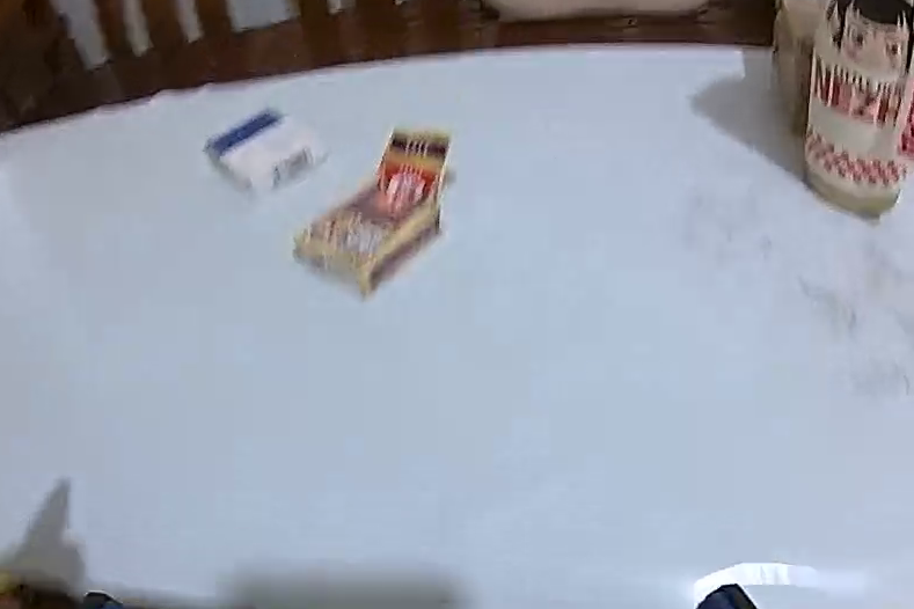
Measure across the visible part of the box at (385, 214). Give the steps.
Real span ≈ 10.3 cm
Opposite edges: (329, 274), (449, 146)
Apparent span = √((449 − 329)² + (274 − 146)²) = 175 px
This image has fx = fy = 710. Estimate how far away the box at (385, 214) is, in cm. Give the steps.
Depth = focal length × real span ÷ apparent span = 710 × 10.3 ÷ 175 = 41.8 cm
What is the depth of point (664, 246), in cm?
37.2
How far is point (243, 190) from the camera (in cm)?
48.2
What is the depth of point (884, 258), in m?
0.34
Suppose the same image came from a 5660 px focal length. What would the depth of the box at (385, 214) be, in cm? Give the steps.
Depth = focal length × real span ÷ apparent span = 5660 × 10.3 ÷ 175 = 333.1 cm
